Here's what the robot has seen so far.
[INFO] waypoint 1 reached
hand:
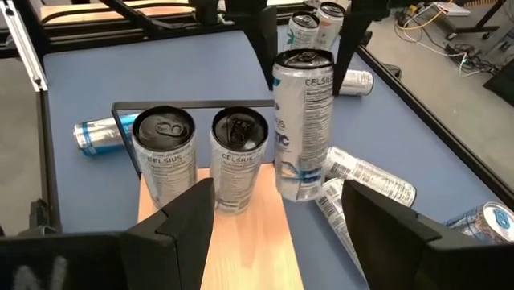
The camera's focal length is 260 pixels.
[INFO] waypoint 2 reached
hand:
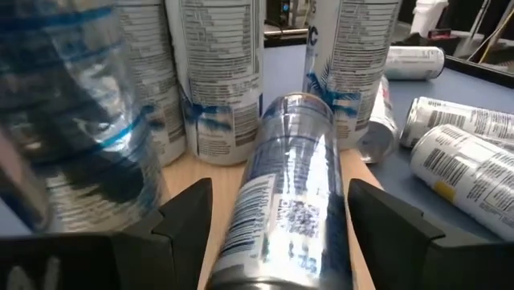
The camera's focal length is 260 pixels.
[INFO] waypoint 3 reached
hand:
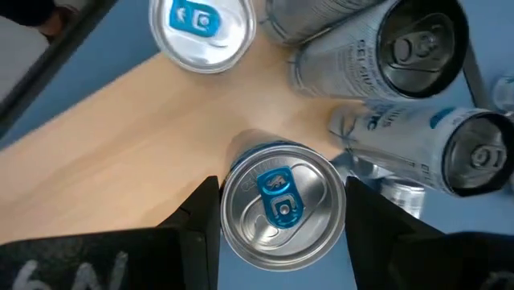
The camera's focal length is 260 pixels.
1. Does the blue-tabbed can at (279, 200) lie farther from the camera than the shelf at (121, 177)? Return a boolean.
false
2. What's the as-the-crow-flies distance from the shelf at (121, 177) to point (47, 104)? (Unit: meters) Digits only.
0.113
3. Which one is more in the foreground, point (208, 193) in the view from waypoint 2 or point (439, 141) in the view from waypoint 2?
point (208, 193) in the view from waypoint 2
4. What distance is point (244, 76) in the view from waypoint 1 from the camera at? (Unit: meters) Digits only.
0.587
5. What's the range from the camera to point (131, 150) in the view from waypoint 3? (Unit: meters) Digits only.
0.256
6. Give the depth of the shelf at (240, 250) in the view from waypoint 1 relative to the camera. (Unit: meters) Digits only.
0.321
